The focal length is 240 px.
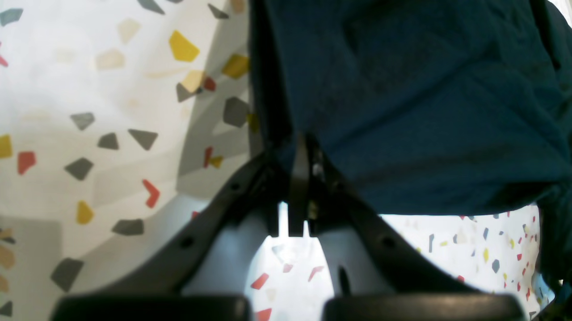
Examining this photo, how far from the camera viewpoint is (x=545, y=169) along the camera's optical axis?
0.236 metres

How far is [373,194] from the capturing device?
15.8cm

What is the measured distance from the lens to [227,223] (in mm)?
72

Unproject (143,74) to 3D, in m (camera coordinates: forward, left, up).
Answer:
(0.103, 0.063, 0.038)

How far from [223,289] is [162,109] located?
79 mm

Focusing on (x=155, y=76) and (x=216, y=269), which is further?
(x=155, y=76)

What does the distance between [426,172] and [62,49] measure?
0.212 meters

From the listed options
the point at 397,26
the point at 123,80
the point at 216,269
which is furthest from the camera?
the point at 397,26

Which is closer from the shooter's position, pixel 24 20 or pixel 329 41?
pixel 24 20

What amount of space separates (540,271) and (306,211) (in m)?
0.393

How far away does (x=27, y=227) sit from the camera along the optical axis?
0.085 metres

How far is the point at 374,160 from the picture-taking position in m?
0.160

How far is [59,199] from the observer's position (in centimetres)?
9.0

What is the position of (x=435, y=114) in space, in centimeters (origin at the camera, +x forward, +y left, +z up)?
(18.6, -11.1, 3.8)

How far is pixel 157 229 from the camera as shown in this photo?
10.5 cm

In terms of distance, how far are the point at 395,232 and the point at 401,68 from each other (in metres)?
0.136

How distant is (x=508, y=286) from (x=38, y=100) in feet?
1.311

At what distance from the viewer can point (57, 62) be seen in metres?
0.090

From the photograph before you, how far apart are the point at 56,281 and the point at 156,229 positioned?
0.121 feet

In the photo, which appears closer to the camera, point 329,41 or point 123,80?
point 123,80

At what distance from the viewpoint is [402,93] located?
164 mm

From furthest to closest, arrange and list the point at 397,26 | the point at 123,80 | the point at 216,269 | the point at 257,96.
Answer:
the point at 397,26
the point at 257,96
the point at 123,80
the point at 216,269

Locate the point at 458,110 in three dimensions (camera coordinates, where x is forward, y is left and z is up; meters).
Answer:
(0.196, -0.137, 0.043)
